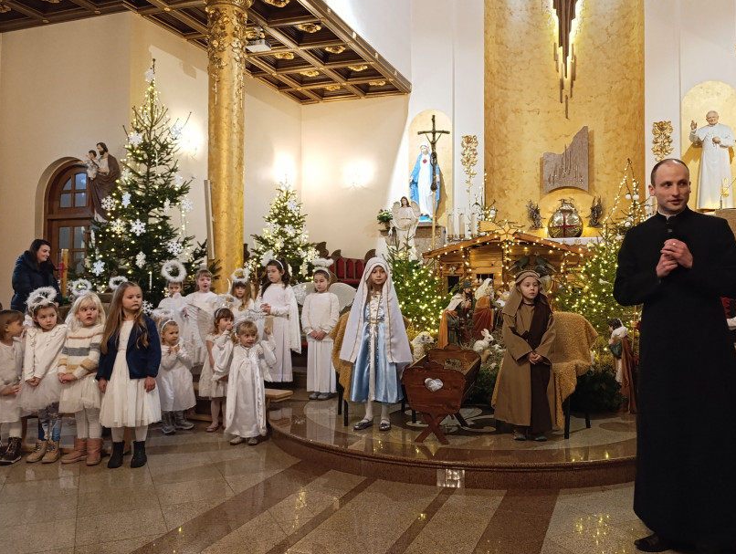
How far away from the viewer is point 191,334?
27.4 ft

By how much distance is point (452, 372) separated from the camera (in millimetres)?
5760

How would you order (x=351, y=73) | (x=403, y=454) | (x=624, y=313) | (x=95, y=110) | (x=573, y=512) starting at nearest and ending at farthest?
(x=573, y=512) < (x=403, y=454) < (x=624, y=313) < (x=95, y=110) < (x=351, y=73)

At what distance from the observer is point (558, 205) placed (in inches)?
662

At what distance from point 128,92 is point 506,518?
10385 mm

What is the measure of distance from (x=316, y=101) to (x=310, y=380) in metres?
11.5

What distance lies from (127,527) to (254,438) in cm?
238

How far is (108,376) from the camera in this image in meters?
5.88

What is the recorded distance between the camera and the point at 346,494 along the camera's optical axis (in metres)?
5.09

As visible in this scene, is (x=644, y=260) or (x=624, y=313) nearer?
(x=644, y=260)

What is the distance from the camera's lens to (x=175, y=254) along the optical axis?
1000 cm

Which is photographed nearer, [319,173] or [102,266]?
[102,266]

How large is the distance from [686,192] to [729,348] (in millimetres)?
953

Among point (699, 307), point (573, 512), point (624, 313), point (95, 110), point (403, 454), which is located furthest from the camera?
point (95, 110)

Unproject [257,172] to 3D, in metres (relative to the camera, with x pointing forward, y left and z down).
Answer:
(16.02, 2.77, -2.63)

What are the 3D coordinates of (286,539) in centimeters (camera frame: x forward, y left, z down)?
(417, 53, 171)

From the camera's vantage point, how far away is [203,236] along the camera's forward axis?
13.4 m

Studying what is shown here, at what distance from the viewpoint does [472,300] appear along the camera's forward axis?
379 inches

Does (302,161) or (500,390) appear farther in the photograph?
(302,161)

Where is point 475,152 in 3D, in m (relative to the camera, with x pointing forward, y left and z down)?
(16.20, -2.77, -3.20)

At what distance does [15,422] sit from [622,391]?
6482 millimetres

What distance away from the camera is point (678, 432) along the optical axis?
366 centimetres

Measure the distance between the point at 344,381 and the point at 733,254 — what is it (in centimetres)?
407
